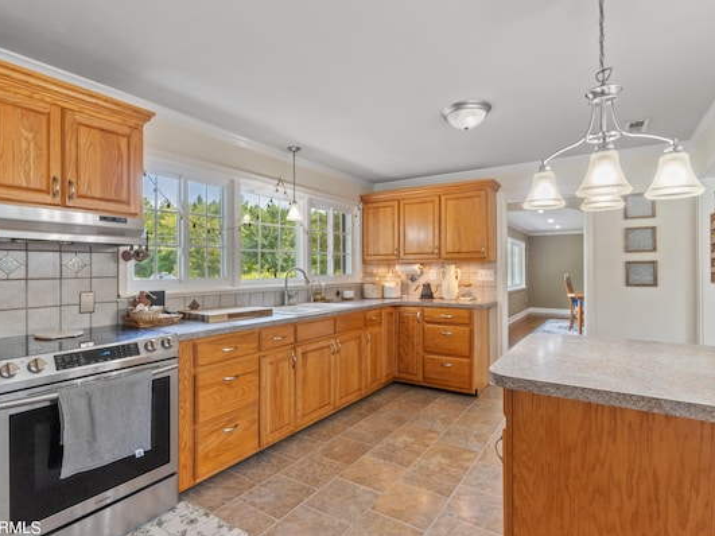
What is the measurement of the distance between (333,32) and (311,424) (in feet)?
8.67

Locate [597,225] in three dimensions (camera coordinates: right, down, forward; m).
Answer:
(2.42, -0.43, 4.05)

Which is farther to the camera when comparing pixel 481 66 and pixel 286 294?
pixel 286 294

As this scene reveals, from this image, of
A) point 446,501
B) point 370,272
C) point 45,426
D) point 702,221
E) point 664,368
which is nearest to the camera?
point 664,368

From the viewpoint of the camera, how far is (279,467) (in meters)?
2.48

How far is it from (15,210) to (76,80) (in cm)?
96

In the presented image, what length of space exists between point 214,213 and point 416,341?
2283 millimetres

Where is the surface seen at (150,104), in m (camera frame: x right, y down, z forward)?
(-1.39, -1.09, 2.62)

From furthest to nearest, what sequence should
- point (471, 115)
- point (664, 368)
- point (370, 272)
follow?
point (370, 272), point (471, 115), point (664, 368)

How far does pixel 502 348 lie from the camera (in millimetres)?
4362

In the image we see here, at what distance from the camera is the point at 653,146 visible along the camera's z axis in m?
3.65

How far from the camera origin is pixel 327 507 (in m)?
2.09

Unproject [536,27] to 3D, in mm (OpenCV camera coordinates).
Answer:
(819, -1100, 1823)

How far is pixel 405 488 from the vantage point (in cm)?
226

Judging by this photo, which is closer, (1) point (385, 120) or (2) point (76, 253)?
(2) point (76, 253)

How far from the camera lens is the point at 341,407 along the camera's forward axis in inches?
132

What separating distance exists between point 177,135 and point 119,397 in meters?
1.85

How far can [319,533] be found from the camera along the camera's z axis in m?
1.88

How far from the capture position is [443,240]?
4.23m

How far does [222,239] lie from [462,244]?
7.75 ft

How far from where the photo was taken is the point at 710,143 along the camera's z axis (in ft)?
9.78

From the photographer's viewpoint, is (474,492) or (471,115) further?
(471,115)

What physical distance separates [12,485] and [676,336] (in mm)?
4859
